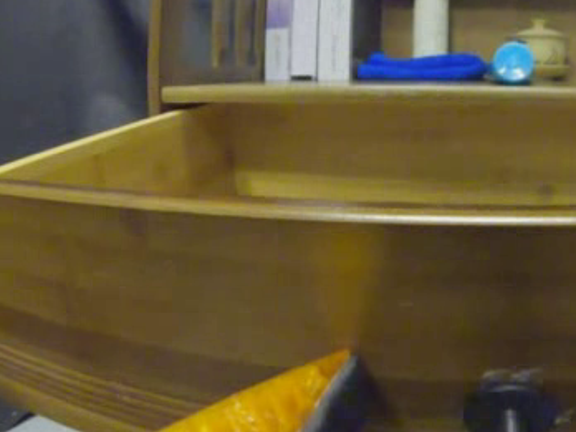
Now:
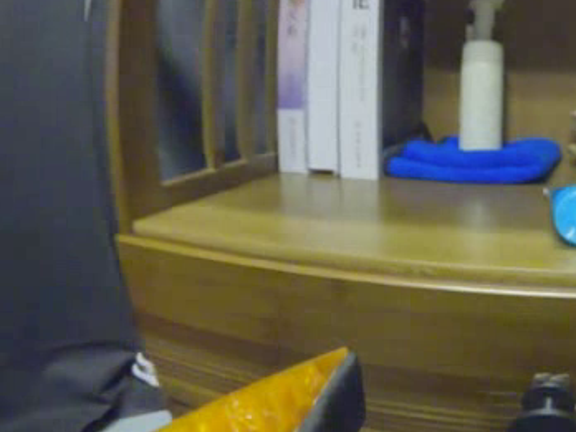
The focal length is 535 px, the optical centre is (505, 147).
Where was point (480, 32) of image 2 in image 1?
out of view
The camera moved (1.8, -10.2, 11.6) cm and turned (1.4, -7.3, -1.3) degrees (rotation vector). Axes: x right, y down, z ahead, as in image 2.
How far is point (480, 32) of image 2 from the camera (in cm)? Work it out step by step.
In image 1: out of view, so can't triangulate
Estimated depth ≈ 54.8 cm
